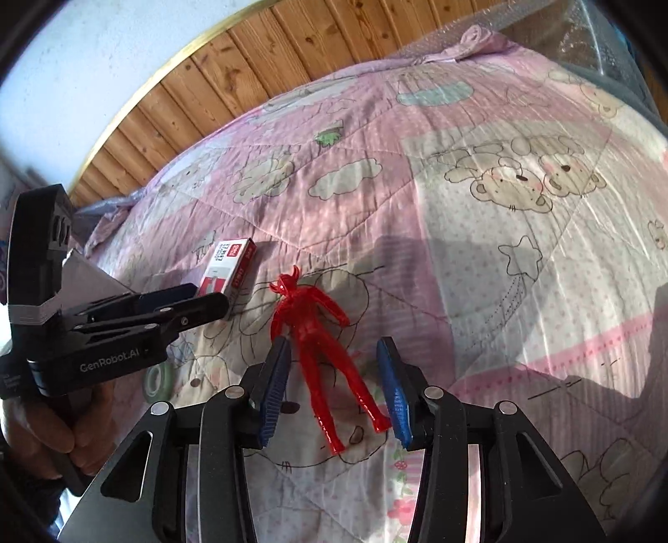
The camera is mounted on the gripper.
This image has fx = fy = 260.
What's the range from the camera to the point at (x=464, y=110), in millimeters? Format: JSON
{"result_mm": 212}
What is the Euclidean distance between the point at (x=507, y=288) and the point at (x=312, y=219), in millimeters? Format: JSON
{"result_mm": 153}
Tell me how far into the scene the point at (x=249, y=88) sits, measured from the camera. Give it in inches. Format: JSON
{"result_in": 15.7}
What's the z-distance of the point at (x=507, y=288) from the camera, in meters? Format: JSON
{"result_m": 0.118}
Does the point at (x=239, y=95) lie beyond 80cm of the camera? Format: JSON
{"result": false}
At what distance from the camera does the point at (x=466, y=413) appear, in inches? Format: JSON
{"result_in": 2.8}
